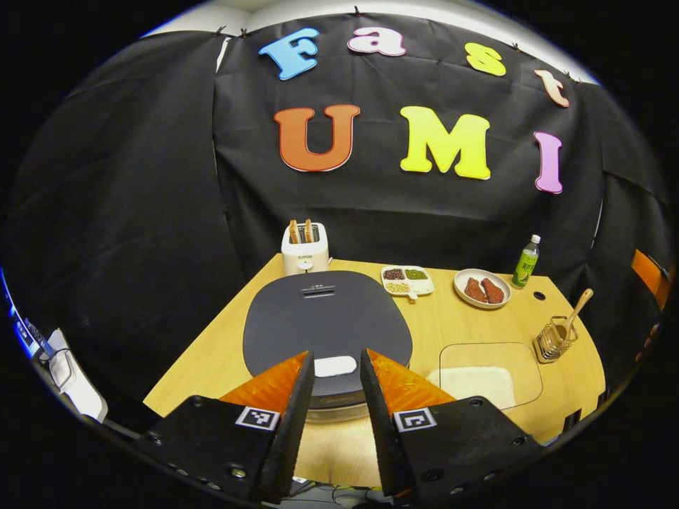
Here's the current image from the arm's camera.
Distance, the surface at [380, 277] to the surface at [411, 379]?
About 592 millimetres apart.

What's the z-distance of the surface at [411, 379] from the camera?
About 96 millimetres from the camera.

Is the surface at [413, 300] nearer to the camera than the surface at [326, 211], or the other way round?
The surface at [413, 300], I think.

What is the depth value of the surface at [467, 222]?
The camera is 739 millimetres from the surface at [467, 222].

